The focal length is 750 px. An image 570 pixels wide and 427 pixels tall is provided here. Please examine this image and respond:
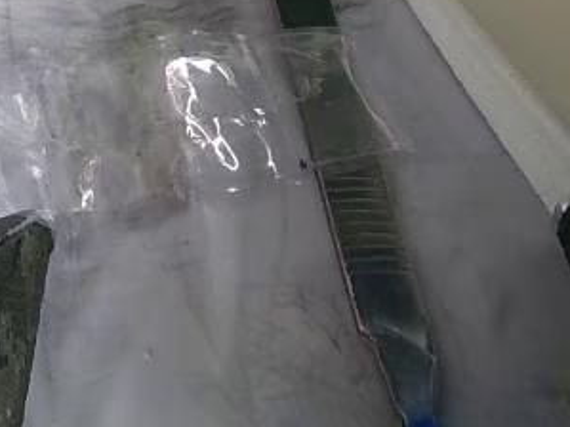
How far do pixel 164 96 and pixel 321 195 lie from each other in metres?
0.031

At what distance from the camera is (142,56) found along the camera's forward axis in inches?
4.90

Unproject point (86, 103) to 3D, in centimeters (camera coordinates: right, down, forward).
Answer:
(-3.1, -1.7, 11.7)

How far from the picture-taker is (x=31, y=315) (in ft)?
0.290

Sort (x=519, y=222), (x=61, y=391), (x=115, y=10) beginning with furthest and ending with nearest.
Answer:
(x=115, y=10), (x=519, y=222), (x=61, y=391)

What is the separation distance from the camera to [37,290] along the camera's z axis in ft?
0.301

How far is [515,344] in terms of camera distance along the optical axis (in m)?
0.098

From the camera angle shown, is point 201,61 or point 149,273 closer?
point 149,273

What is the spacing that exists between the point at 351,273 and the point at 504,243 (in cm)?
2.2

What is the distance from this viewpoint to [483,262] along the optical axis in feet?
0.346

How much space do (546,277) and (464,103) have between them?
0.107ft

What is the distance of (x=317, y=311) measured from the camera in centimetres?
9.9

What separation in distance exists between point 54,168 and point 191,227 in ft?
0.073

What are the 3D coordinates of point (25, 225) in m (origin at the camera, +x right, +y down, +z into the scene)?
(-0.031, 0.001, 0.089)

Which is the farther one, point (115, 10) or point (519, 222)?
point (115, 10)

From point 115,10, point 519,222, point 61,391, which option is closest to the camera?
point 61,391

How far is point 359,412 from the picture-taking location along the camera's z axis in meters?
0.092

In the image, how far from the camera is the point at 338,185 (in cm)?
11.2

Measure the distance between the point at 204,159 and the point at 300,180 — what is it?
15 mm

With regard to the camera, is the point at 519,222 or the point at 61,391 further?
the point at 519,222

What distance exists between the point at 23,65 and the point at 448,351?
7.9 centimetres

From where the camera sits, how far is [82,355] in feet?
0.301

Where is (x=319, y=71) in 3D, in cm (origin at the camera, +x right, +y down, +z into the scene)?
(0.6, -2.4, 12.5)
